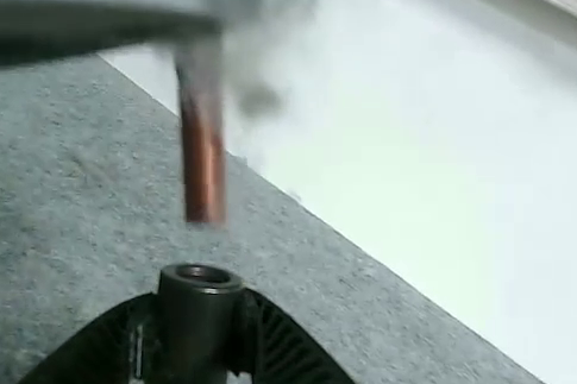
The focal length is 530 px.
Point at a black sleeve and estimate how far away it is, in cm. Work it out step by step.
Location: (188, 352)
Edges: (136, 344), (226, 359)
Apparent size = √((226 - 136)² + (359 - 344)²) = 91 px
True size ≈ 2.1 cm
Distance = focal length · true size / apparent size = 530 · 2.1 / 91 = 12.2 cm
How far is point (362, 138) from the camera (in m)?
0.45
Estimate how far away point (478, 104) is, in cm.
40.2
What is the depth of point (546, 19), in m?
0.36
